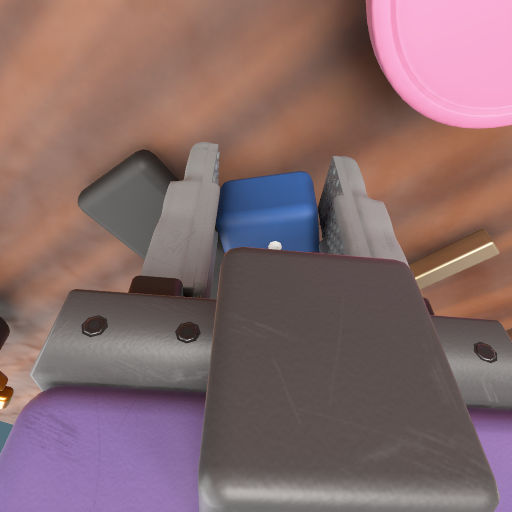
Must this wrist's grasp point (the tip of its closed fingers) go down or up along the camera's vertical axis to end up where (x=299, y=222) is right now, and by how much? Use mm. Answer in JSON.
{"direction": "down", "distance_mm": 21}

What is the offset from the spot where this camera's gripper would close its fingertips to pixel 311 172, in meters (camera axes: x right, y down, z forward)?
(0.026, -0.015, 0.055)

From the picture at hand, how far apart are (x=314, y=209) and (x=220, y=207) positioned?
37mm

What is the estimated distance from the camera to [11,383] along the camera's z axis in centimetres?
41.3

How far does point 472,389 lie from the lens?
0.221ft

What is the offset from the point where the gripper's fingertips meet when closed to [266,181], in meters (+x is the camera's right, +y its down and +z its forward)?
(-0.002, 0.003, -0.008)

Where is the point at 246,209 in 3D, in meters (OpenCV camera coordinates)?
(-0.004, -0.018, 0.135)

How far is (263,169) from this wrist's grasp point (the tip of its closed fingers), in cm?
5.7

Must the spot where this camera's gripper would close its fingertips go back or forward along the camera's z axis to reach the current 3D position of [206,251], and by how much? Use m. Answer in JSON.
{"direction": "back", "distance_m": 0.054}

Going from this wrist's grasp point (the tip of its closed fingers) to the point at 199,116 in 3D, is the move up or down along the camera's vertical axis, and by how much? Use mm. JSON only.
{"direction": "up", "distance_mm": 39}

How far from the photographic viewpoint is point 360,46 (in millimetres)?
162

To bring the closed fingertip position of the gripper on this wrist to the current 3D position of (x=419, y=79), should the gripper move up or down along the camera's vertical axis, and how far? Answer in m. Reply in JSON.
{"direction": "up", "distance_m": 0.024}

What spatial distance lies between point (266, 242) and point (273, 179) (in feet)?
0.088

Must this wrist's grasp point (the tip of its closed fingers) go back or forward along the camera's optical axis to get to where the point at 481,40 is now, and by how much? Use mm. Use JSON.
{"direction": "back", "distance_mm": 46}

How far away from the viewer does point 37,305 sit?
1.002ft

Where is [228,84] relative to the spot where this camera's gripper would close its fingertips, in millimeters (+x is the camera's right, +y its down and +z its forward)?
(-20, -50, 20)

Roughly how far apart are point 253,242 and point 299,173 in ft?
0.114

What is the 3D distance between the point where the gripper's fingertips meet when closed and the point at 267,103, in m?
0.051

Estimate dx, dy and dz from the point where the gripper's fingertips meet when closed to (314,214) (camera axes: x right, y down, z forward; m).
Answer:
(0.015, 0.018, -0.022)

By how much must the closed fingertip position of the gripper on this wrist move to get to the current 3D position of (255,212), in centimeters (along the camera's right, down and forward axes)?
(-0.7, 1.7, -2.0)
